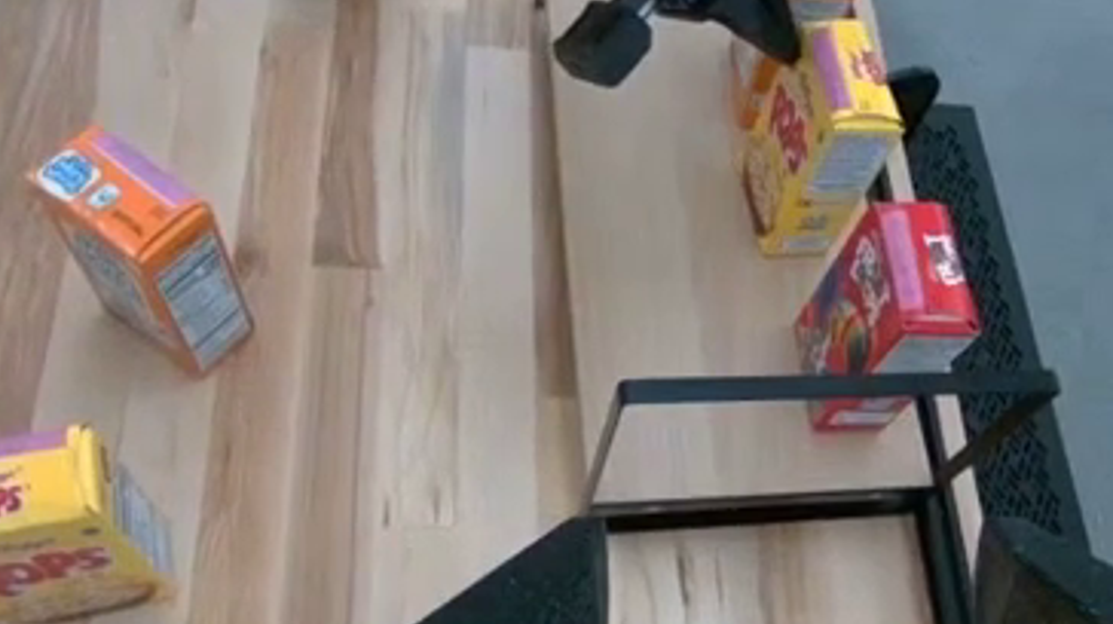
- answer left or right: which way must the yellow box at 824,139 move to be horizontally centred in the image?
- left
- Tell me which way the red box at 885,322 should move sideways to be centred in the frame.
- left
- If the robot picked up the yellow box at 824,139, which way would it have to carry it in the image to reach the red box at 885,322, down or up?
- down
